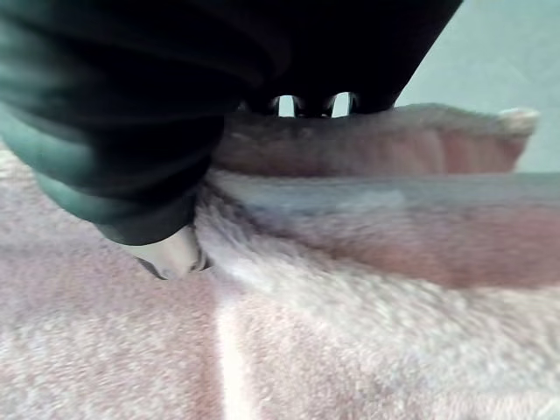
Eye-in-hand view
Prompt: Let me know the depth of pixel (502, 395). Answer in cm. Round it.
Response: 11 centimetres.

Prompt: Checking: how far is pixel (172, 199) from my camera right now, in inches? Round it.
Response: 3 inches.

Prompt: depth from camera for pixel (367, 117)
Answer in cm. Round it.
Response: 12 centimetres.

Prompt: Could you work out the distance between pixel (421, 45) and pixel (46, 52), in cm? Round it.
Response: 8 centimetres.

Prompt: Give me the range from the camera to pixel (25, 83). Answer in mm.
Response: 42 millimetres.

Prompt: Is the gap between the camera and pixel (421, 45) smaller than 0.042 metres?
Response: No.

